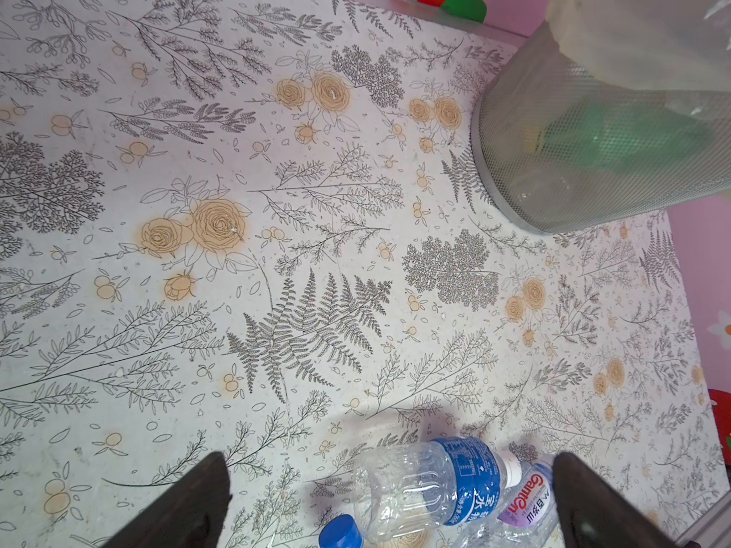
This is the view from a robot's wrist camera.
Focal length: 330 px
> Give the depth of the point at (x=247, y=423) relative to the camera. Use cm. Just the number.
28
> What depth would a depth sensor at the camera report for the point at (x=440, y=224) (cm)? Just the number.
37
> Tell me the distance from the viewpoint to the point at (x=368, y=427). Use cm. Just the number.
31
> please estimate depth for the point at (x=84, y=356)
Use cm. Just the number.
25
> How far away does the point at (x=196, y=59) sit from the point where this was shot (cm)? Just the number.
31
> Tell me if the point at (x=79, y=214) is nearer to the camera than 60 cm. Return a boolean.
true
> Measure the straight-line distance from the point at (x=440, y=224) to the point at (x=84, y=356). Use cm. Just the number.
32
